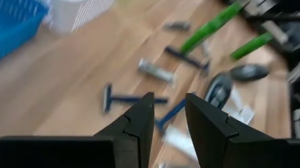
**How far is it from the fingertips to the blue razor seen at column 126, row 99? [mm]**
About 174 millimeters

